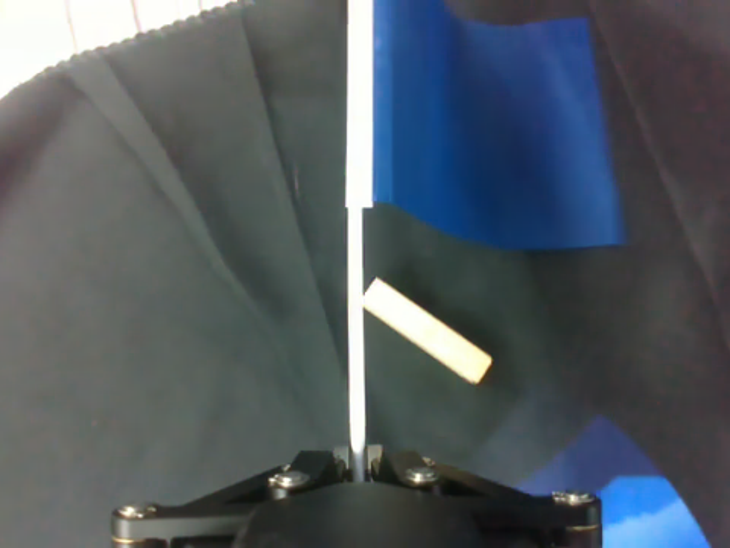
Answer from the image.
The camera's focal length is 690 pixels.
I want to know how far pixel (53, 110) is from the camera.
16.0 in

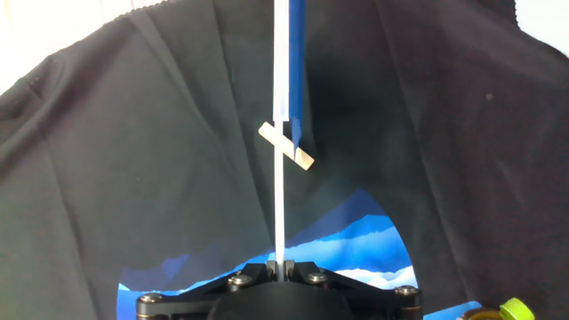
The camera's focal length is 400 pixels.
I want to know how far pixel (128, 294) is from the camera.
18.9 in

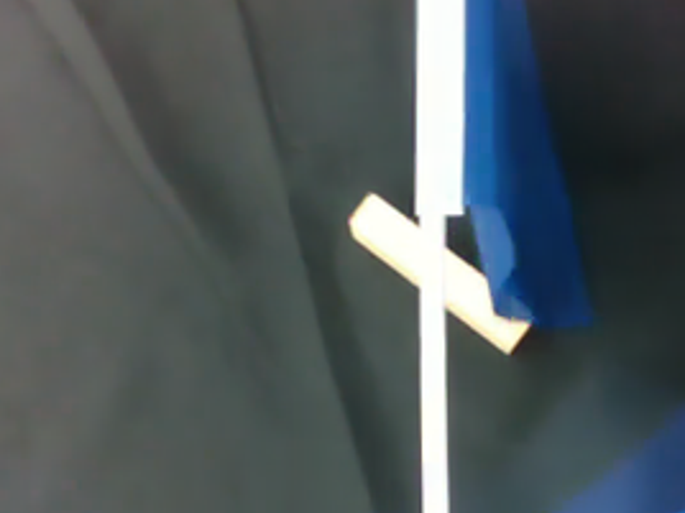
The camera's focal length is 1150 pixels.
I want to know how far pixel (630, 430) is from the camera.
16.7 in

